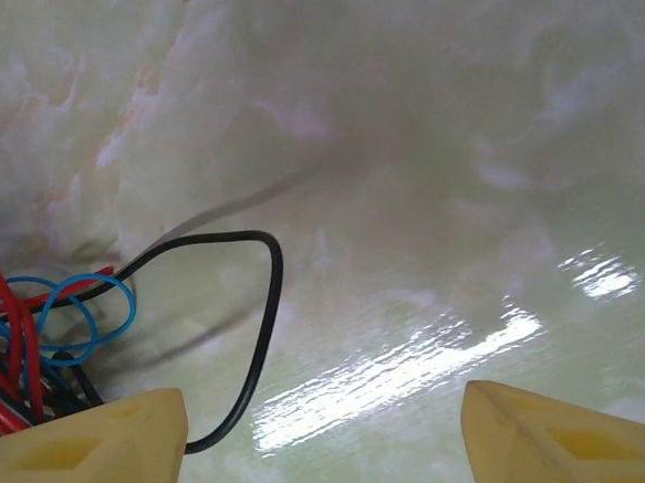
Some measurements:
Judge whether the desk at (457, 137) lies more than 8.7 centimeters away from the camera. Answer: yes
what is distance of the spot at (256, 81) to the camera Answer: 13.9 centimeters
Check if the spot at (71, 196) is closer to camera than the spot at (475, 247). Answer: no
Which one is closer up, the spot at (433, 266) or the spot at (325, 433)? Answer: the spot at (433, 266)
